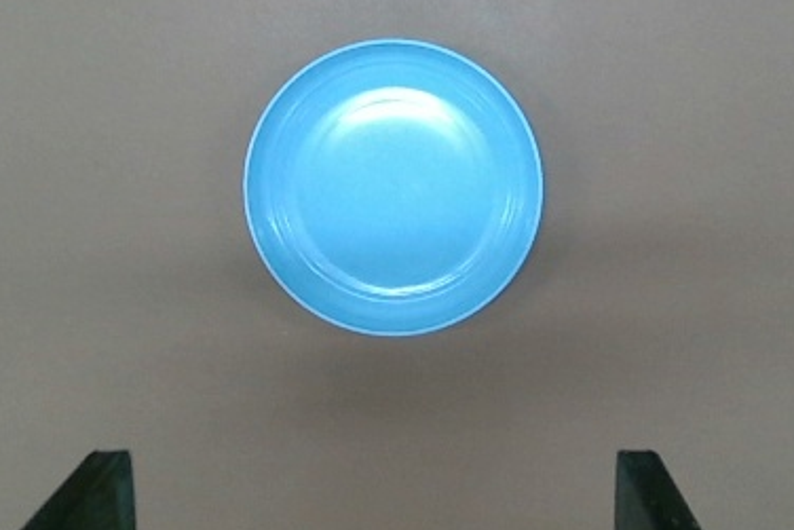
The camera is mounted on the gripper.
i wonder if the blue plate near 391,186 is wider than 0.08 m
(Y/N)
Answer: Y
